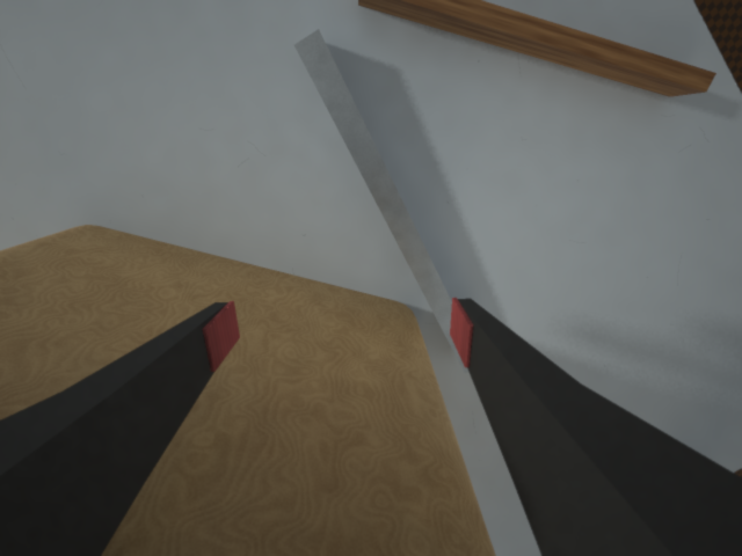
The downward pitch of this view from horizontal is 67 deg.
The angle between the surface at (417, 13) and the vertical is 0 deg.
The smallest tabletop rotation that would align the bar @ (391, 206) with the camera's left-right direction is 62 deg.
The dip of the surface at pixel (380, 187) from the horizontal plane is 0 deg.
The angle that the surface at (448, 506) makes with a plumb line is 0 deg.
